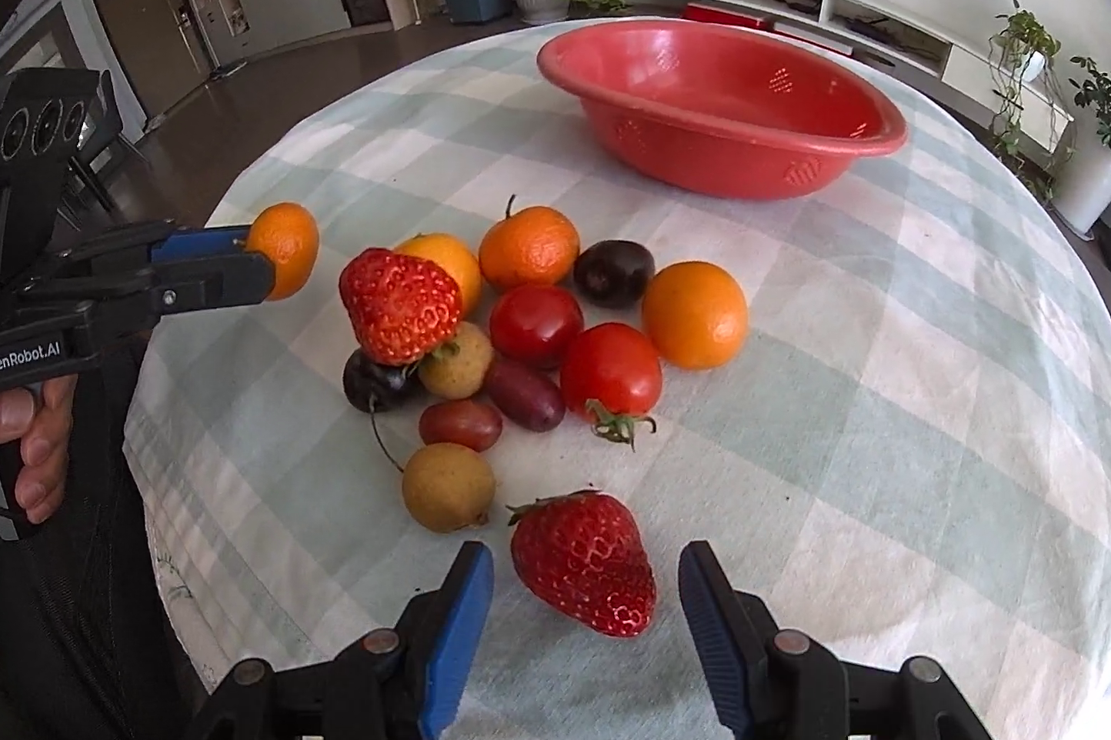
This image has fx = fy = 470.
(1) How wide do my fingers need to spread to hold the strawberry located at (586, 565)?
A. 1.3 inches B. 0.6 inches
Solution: A
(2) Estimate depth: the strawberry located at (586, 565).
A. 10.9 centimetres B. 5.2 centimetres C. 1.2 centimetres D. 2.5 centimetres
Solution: A
